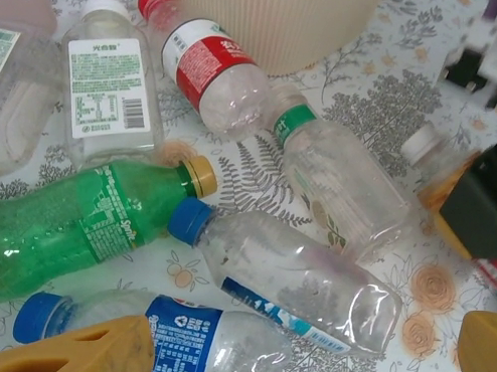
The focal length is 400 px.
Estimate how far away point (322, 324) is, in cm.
24.7
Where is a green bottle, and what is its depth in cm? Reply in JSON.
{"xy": [95, 215], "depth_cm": 23.7}
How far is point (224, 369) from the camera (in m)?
0.215
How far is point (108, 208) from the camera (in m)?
0.240
